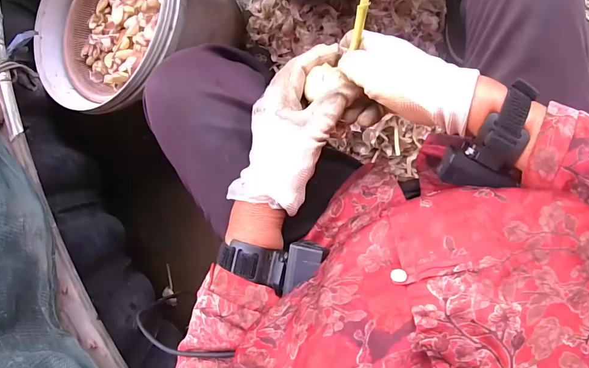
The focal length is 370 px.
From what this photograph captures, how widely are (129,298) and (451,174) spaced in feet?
1.904

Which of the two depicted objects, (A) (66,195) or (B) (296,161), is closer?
(B) (296,161)

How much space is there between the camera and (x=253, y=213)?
31.8 cm

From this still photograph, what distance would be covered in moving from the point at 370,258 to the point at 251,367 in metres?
0.114

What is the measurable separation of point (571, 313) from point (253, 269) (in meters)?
0.247

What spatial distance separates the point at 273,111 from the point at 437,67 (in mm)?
137

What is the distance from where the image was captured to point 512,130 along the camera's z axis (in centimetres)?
23.0

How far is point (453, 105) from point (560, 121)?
0.274 ft

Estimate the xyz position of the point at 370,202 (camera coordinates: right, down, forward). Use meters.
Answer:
(0.072, 0.017, 0.350)

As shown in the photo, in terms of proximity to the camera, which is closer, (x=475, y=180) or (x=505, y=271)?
(x=505, y=271)

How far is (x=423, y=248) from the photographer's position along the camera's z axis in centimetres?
23.4

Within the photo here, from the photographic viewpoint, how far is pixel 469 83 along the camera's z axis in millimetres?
242

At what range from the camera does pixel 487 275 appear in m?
0.199

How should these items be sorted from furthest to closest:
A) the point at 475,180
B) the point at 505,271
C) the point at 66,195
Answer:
the point at 66,195, the point at 475,180, the point at 505,271

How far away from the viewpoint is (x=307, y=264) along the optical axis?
317mm

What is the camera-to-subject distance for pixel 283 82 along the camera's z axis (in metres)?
0.312

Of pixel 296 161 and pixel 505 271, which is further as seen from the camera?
pixel 296 161

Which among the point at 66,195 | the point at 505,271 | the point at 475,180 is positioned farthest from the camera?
the point at 66,195

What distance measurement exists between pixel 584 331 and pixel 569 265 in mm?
46

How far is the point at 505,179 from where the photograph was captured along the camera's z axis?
0.894ft

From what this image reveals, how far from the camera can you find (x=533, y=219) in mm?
213

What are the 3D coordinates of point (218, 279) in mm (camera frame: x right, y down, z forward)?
(-69, 82, 318)

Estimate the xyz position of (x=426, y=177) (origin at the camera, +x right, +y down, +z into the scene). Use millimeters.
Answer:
(127, -7, 343)
